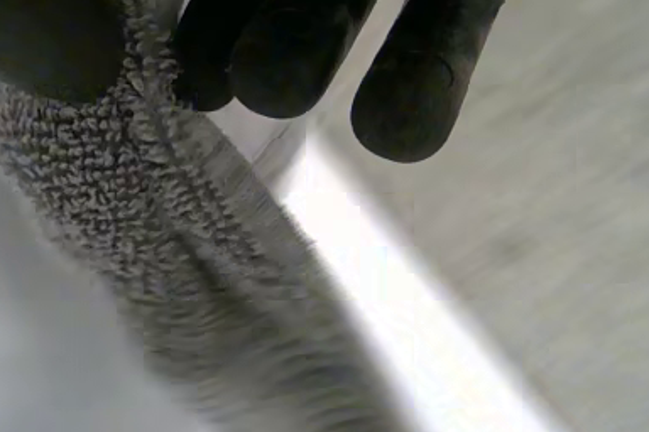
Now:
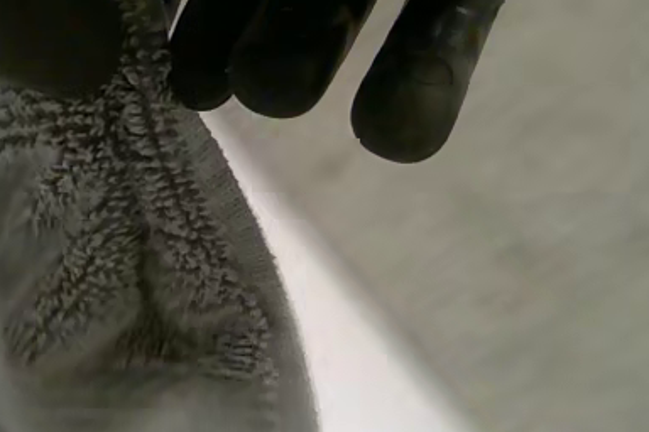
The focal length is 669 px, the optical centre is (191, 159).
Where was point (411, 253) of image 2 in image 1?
[621, 371]
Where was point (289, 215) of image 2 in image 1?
[453, 311]
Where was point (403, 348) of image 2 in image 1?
out of view
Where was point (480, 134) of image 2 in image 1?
out of view
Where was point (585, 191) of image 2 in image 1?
out of view
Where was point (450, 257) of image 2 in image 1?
out of view
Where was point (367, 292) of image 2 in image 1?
[557, 416]
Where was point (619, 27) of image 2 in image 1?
out of view
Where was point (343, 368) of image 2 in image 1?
out of view
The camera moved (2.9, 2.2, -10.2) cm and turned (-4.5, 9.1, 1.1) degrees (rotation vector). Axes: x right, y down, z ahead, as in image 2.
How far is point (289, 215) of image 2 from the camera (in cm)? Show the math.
In image 1: (453, 311)
Lens distortion: small
Without the rotation = (453, 311) rotated by (4.5, -9.1, -1.1) degrees = (336, 247)
Disparity in x = 336 - 289 = 47 px
Pixels from centre = 336 - 191 = 145 px
Depth = (focal length · move right - pixels from centre · move ahead) / disparity = (669 · 2.9 - 145 · (-10.2)) / 47 = (1940.1 - (-1479)) / 47 = 3419.1 / 47 = 72.7 cm
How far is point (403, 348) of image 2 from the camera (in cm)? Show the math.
In image 1: out of view, so can't triangulate
Depth ≈ 68.9 cm
